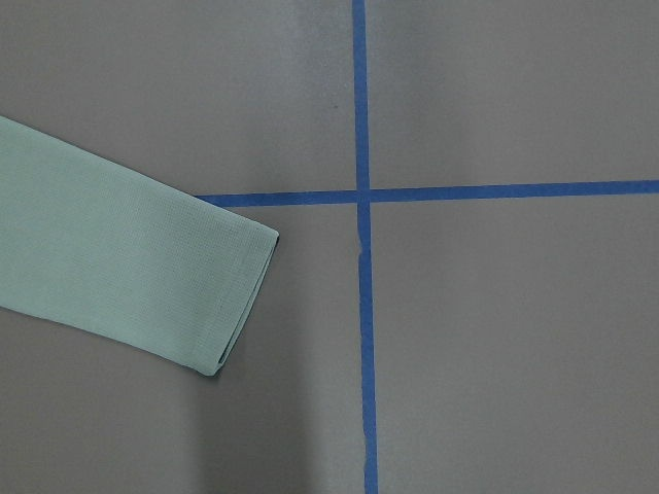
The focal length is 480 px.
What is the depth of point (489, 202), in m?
0.369
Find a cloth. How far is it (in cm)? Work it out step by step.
Pixel: (113, 254)
Endpoints: (78, 328), (140, 175)
Apparent size = sqrt((140 - 78)^2 + (328 - 175)^2) = 165 px
Physical size: about 13.0 cm
Distance = focal length * physical size / apparent size = 480 * 13.0 / 165 = 37.8 cm
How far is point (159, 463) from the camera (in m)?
0.369
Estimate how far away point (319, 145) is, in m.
0.376
